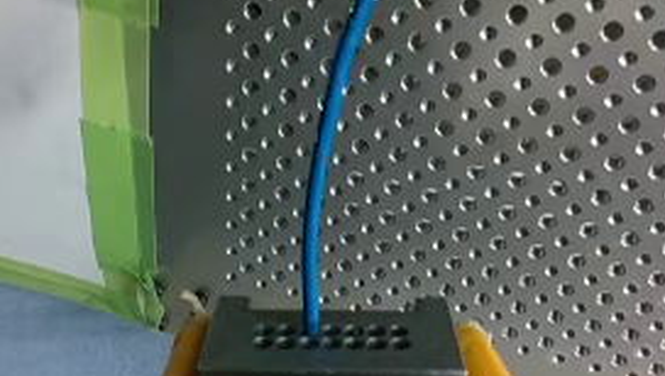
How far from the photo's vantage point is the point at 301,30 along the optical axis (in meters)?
0.355

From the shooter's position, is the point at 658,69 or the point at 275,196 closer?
the point at 658,69

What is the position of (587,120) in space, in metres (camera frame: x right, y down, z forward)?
(0.117, -0.031, 0.344)

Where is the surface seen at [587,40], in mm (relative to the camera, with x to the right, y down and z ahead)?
(110, -63, 323)

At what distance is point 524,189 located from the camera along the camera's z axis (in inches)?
14.51

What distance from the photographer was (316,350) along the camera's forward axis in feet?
0.377

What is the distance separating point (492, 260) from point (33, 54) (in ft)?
0.896

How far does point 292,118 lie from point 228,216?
0.264ft

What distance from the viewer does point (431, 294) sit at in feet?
1.377

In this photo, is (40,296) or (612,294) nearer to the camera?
(612,294)

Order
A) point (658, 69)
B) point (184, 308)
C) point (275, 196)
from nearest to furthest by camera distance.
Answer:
1. point (658, 69)
2. point (275, 196)
3. point (184, 308)

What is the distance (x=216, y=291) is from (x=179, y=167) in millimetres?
91

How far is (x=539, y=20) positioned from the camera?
0.325 metres

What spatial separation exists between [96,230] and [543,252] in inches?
10.67

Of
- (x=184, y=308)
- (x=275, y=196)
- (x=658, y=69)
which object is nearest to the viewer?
(x=658, y=69)

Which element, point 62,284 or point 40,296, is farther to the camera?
point 40,296

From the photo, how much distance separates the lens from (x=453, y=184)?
38.2cm

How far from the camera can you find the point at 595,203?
36.3 centimetres

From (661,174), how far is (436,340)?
0.271m

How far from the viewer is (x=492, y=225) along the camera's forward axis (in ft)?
1.262

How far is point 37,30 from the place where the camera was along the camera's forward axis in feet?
1.301

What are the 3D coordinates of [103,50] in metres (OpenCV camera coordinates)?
(-0.119, -0.072, 0.390)

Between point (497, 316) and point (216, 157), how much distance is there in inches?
7.21
